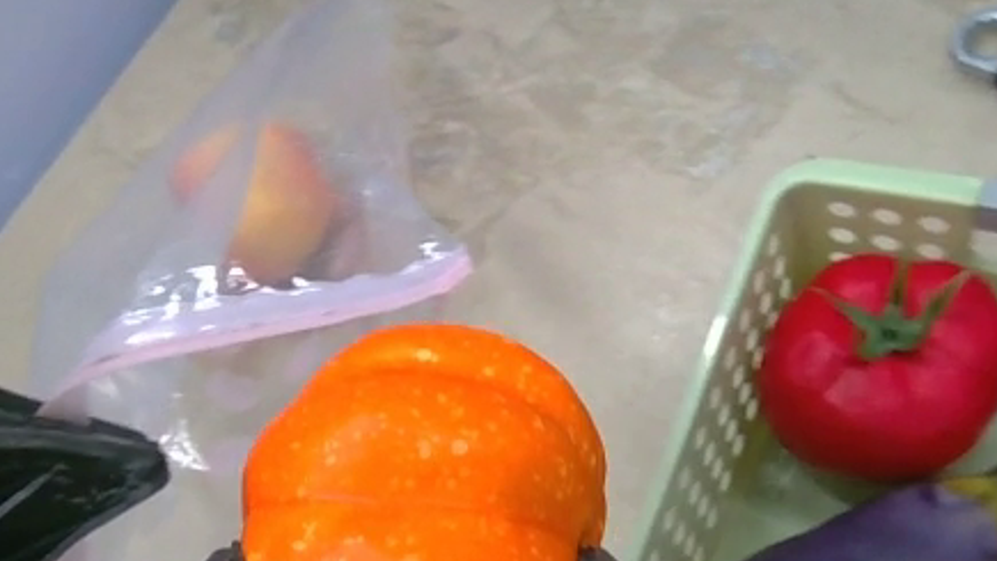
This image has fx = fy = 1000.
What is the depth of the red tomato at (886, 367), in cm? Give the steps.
True size ≈ 7.4 cm
Edge pixels: (875, 478), (898, 259)
Size in the image = √((898 − 875)² + (478 − 259)²) = 220 px
Depth = focal length × true size ÷ size in the image = 1000 × 7.4 ÷ 220 = 33.6 cm
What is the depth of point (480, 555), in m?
0.13
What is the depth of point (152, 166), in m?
0.58
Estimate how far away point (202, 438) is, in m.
0.49
